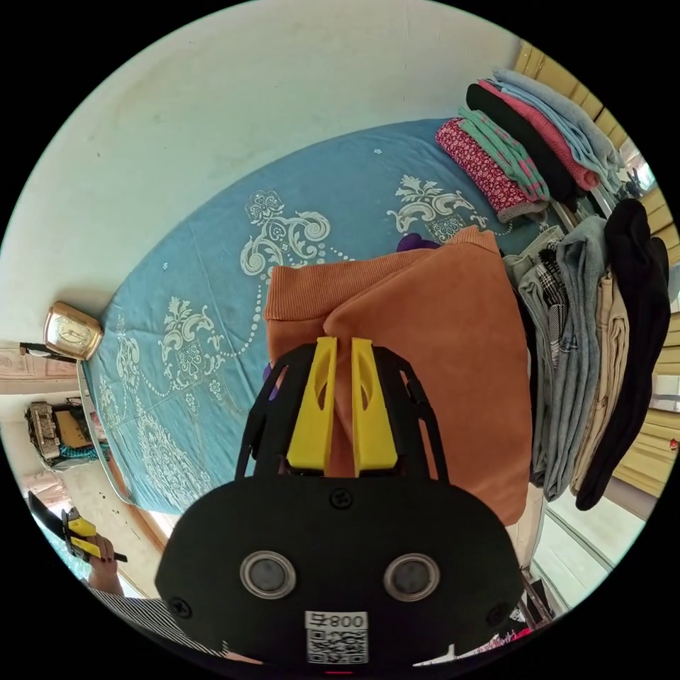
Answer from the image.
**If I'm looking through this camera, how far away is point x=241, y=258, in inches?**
18 in or so.

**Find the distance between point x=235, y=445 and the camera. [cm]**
It's about 43 cm away.

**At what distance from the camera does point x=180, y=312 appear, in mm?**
Somewhere near 465 mm.

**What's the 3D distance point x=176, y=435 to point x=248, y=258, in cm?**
Roughly 57 cm.

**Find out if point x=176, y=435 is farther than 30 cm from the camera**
yes

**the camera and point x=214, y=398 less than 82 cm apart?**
yes

